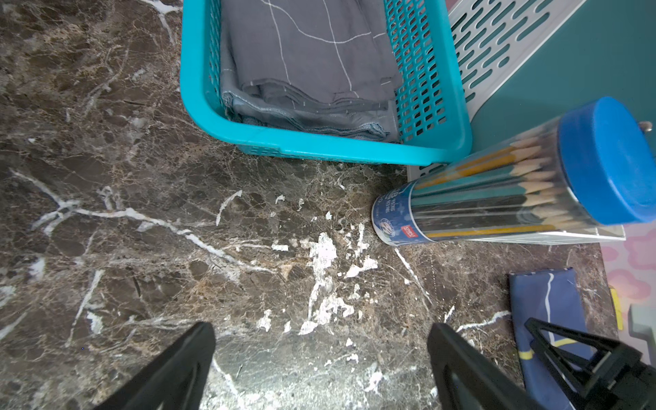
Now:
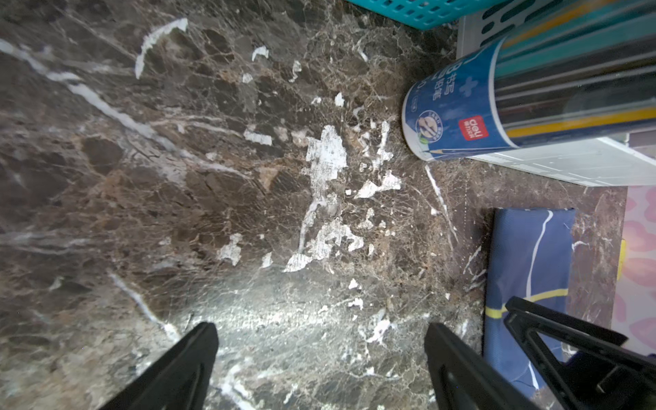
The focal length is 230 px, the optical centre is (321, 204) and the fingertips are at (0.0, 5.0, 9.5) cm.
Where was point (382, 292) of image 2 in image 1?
[372, 348]
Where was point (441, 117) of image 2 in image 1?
[391, 223]
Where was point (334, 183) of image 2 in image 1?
[329, 269]
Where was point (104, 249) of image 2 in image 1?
[195, 324]
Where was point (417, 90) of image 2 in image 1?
[378, 204]
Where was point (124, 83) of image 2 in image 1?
[210, 229]
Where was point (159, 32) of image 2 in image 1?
[228, 200]
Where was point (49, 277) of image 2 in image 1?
[167, 343]
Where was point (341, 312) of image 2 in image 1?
[341, 365]
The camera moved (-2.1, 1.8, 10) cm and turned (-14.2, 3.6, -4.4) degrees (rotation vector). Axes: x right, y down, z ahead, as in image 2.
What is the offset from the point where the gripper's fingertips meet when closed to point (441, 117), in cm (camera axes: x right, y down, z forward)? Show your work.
Same point in image 1: (391, 223)
Lens distortion: small
With the camera's turn undone = (391, 223) rotated by (14.2, -3.6, 4.4) degrees = (376, 171)
Parallax in x = 376 - 441 = -65 px
Pixels from centre = 376 - 321 = 55 px
Depth = (focal length * move right - pixels from centre * move ahead) / parallax = (230 * (-2.1) - 55 * 10) / (-65) = (-483 - 550) / (-65) = -1033 / (-65) = 15.9 cm
Right of the camera ≈ 8.4 cm
Down from the camera ≈ -5.6 cm
Offset = (right, down, depth) - fingertips = (8.4, -5.6, 15.9) - (0.0, 5.0, 9.5) = (8.4, -10.6, 6.4) cm
Is that point where the fingertips would close? no
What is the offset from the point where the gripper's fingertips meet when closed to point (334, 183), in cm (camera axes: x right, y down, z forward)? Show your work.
Same point in image 1: (329, 269)
Lens distortion: small, but non-square pixels can throw off triangulation
Depth by eye ≈ 17.5 cm
Right of the camera = (x - centre x) * depth / focal length = (334 - 321) * 17.5 / 230 = 1.0 cm
Down from the camera = (y - centre y) * depth / focal length = (183 - 204) * 17.5 / 230 = -1.6 cm
Offset = (right, down, depth) - fingertips = (1.0, -1.6, 17.5) - (0.0, 5.0, 9.5) = (1.0, -6.6, 8.0) cm
Is that point where the fingertips would close? no
